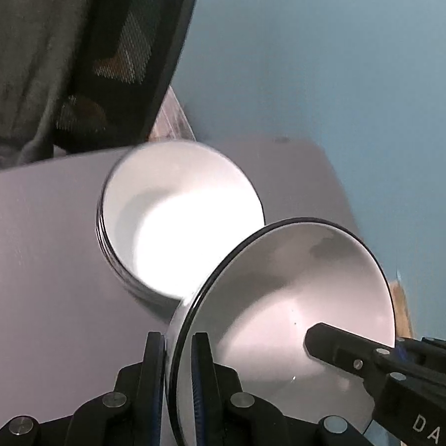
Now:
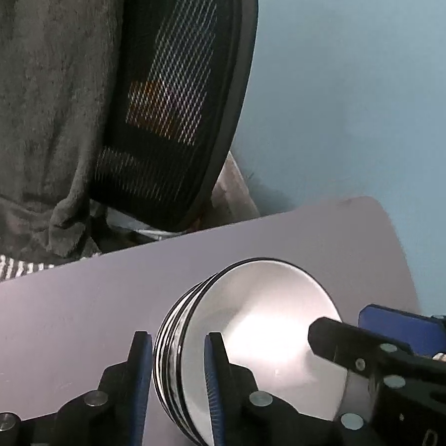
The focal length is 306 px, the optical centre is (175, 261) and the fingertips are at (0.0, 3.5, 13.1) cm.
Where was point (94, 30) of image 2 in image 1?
out of view
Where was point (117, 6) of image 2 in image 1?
out of view
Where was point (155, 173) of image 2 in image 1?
[110, 113]
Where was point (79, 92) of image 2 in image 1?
[54, 40]
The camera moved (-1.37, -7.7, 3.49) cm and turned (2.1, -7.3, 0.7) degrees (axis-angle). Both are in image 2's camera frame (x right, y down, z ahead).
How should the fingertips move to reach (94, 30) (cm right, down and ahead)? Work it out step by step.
In image 1: out of view, so can't triangulate
Depth by eye ≈ 19.5 cm
Right of the camera ≈ -6.9 cm
Down from the camera ≈ -19.3 cm
From the fingertips = (right, down, depth) - fingertips = (-6.9, -19.3, 19.5) - (0.0, 3.5, 13.1) = (-6.9, -22.8, 6.4) cm
Between the fingers? no
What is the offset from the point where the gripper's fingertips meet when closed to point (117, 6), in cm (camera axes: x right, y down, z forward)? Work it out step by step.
In image 1: out of view, so can't triangulate
Depth by eye ≈ 17.8 cm
Right of the camera ≈ -4.7 cm
Down from the camera ≈ -20.4 cm
From the fingertips = (right, down, depth) - fingertips = (-4.7, -20.4, 17.8) - (0.0, 3.5, 13.1) = (-4.7, -23.9, 4.7) cm
Between the fingers? no
